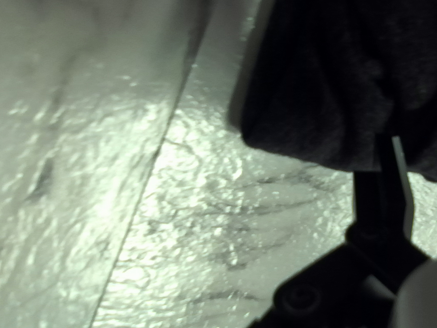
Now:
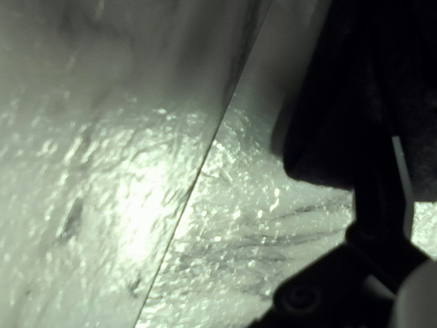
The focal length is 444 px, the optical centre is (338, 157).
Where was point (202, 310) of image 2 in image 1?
[171, 276]
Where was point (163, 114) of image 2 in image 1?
[128, 80]
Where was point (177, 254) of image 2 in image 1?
[145, 219]
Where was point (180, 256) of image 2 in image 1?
[148, 220]
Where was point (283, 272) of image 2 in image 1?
[248, 243]
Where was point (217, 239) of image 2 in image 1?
[183, 205]
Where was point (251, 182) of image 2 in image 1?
[213, 151]
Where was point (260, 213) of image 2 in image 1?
[224, 182]
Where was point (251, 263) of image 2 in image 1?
[216, 231]
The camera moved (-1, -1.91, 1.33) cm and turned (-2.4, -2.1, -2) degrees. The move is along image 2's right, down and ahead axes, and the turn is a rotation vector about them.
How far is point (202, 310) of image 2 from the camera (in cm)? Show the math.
Same point in image 1: (171, 276)
Lens distortion: small
Corrected for the turn = (171, 276) rotated by (2.4, 2.1, 2) degrees = (187, 249)
Disparity in y = 249 - 310 = -61 px
Pixels from centre = 249 - 157 = 92 px
Depth = (focal length * move down - pixels from centre * move ahead) / disparity = (444 * (-1.91) - 92 * 1.33) / (-61) = (-848.04 - 122.36) / (-61) = -970.4 / (-61) = 15.9 cm
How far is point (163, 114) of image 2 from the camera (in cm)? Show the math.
Same point in image 1: (128, 80)
Lens distortion: small
Corrected for the turn = (128, 80) rotated by (2.4, 2.1, 2) degrees = (149, 55)
Disparity in y = 55 - 114 = -59 px
Pixels from centre = 55 - 157 = -102 px
Depth = (focal length * move down - pixels from centre * move ahead) / disparity = (444 * (-1.91) - (-102) * 1.33) / (-59) = (-848.04 - (-135.66)) / (-59) = -712.38 / (-59) = 12.1 cm
